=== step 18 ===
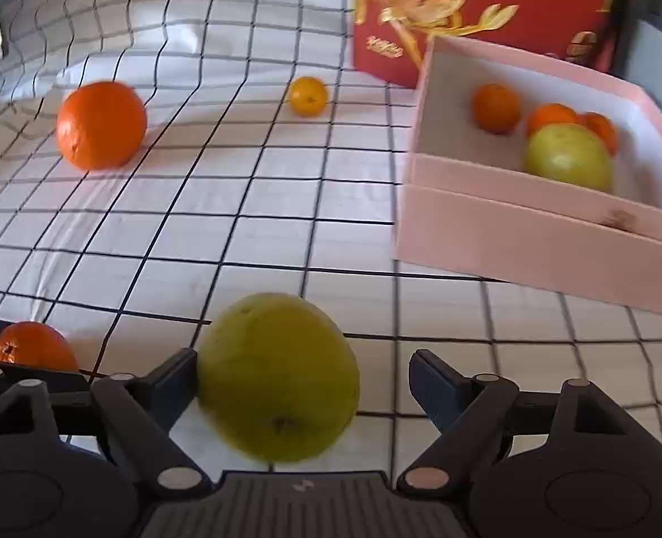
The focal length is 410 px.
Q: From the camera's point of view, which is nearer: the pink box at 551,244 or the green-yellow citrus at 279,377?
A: The green-yellow citrus.
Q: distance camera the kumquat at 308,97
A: 31.7 cm.
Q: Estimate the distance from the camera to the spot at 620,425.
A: 6.7 cm.
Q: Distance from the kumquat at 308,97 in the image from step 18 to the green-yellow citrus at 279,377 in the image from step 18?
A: 27.3 cm.
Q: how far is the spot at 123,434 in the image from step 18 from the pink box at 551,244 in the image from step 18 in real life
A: 19.7 cm.
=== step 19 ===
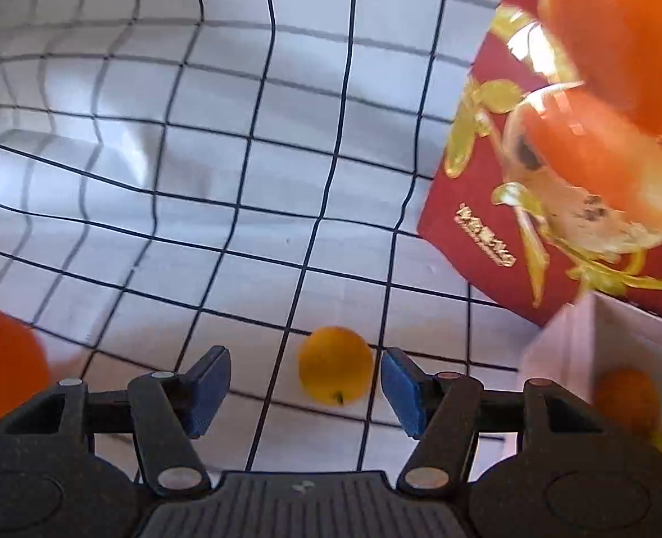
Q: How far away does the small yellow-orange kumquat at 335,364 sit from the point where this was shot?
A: 17.3 cm.
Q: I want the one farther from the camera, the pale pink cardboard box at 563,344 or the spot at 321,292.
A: The spot at 321,292.
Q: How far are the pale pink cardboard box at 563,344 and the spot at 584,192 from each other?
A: 6.5 cm.
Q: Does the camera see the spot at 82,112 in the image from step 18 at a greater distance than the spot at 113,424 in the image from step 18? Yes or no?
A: Yes.
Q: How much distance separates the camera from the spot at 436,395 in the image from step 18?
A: 10.5 cm.
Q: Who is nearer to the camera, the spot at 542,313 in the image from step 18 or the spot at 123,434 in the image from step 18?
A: The spot at 123,434 in the image from step 18.
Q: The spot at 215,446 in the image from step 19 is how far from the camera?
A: 17.3 cm.
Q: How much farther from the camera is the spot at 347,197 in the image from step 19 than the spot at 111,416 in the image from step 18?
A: 17.1 cm.
